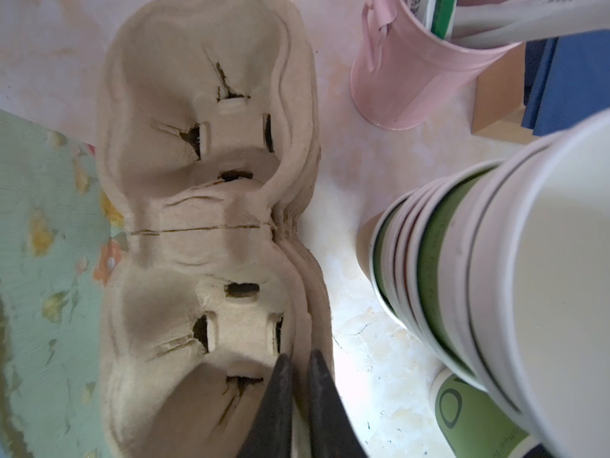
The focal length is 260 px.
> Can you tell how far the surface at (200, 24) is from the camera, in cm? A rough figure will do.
approx. 12 cm
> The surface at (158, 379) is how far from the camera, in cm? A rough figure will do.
approx. 13 cm
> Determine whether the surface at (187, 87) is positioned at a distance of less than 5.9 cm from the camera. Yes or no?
no
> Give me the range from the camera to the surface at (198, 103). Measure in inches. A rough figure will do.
approx. 6 in
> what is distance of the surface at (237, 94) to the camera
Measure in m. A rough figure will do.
approx. 0.15 m
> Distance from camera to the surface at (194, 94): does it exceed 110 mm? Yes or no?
yes
